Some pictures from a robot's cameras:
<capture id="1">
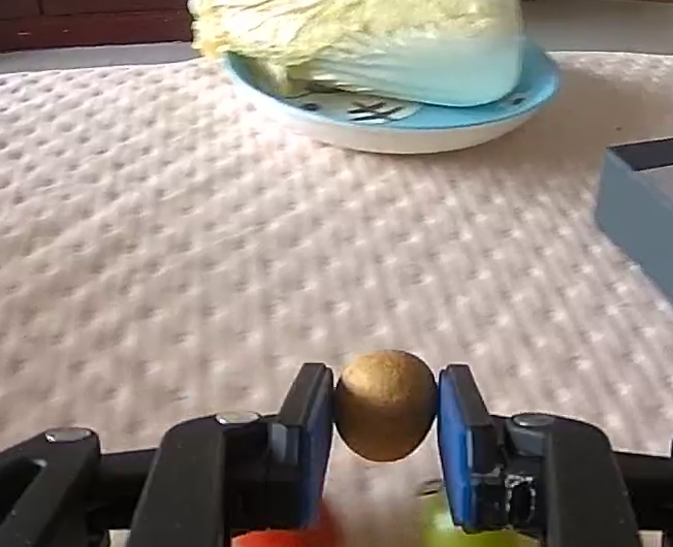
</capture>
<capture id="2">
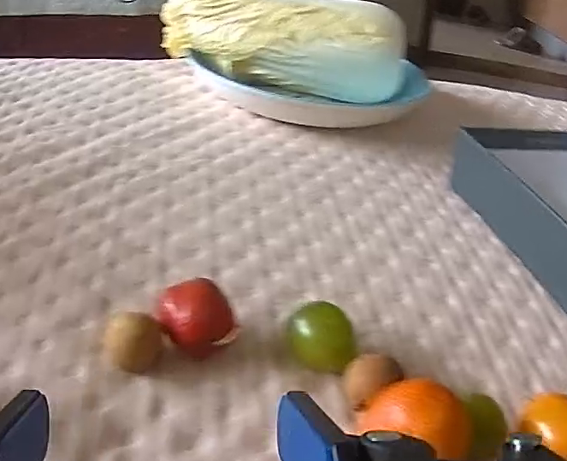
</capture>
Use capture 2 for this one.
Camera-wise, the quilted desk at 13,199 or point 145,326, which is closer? Point 145,326.
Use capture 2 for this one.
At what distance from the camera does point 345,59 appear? Around 19.2 inches.
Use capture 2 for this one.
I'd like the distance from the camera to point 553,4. Around 121.7 inches.
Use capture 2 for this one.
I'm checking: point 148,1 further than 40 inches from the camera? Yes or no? Yes.
